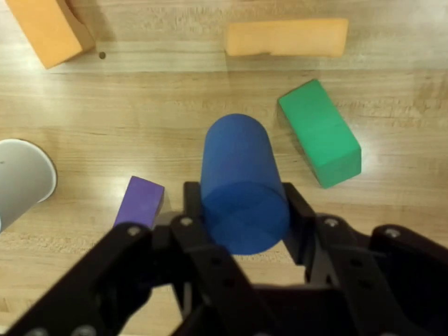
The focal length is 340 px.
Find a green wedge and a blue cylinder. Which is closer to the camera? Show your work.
Green wedge: at (322, 136), depth ≈ 27.9 cm
Blue cylinder: at (240, 159), depth ≈ 14.6 cm
Comparison: 14.6 < 27.9
Closer to the camera: blue cylinder
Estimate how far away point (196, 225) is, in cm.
12.2
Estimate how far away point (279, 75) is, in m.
0.305
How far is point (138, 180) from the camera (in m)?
0.360
